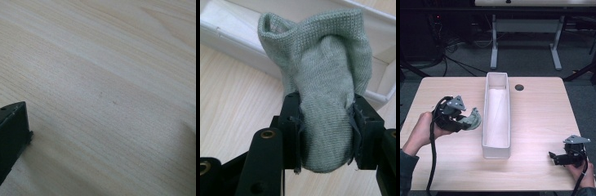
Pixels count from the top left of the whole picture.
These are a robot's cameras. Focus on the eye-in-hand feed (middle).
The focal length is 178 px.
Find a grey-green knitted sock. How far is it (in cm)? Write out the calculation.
Position in the image: (322, 82)
Endpoints: (309, 18), (343, 163)
Apparent size = √((343 - 309)² + (163 - 18)²) = 149 px
Real size ≈ 7.5 cm
Distance = focal length × real size / apparent size = 178 × 7.5 / 149 = 9.0 cm
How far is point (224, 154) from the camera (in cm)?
28.2
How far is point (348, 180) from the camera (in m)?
0.256
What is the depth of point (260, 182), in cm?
4.9
